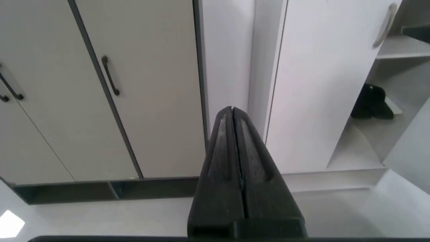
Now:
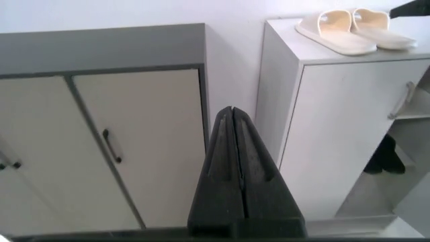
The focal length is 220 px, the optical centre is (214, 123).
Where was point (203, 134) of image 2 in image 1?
[198, 63]
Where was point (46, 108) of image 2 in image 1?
[49, 29]
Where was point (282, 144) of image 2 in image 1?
[273, 75]
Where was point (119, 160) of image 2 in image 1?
[117, 93]
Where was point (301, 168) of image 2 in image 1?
[292, 105]
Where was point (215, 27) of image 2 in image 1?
out of view
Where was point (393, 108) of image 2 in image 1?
[377, 35]
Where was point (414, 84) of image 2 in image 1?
[396, 7]
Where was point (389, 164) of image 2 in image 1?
[378, 110]
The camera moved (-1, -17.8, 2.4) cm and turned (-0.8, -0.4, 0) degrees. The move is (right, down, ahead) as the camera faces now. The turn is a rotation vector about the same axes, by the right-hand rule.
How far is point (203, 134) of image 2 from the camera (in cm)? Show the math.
In image 1: (198, 63)
Lens distortion: small
With the camera's turn undone = (198, 63) rotated by (0.8, 0.4, 0) degrees = (199, 60)
Shift in y = 60 - 134 = -74 px
Pixels from centre = 60 - 123 = -63 px
Depth = (focal length · move down - pixels from centre · move ahead) / shift = (220 · (-17.8) - (-63) · 2.4) / (-74) = (-3916 - (-151.2)) / (-74) = -3764.8 / (-74) = 50.9 cm
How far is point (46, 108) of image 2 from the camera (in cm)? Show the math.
In image 1: (49, 29)
Lens distortion: small
With the camera's turn undone = (49, 29) rotated by (0.8, 0.4, 0) degrees = (50, 26)
Shift in y = 26 - 108 = -82 px
Pixels from centre = 26 - 123 = -97 px
Depth = (focal length · move down - pixels from centre · move ahead) / shift = (220 · (-17.8) - (-97) · 2.4) / (-82) = (-3916 - (-232.8)) / (-82) = -3683.2 / (-82) = 44.9 cm
